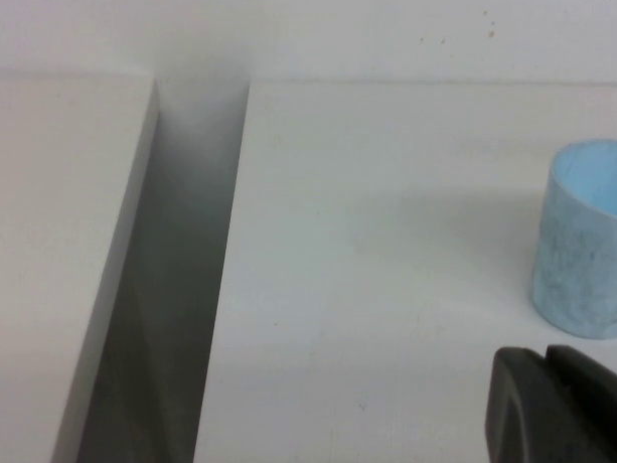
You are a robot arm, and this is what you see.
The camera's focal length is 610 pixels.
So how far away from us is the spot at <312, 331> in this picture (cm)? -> around 33.5 cm
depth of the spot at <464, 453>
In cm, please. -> around 28.0 cm
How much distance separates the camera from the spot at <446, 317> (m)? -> around 0.347 m
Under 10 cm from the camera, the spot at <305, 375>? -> no
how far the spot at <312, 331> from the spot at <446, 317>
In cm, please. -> around 7.7 cm
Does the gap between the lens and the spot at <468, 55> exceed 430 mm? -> yes
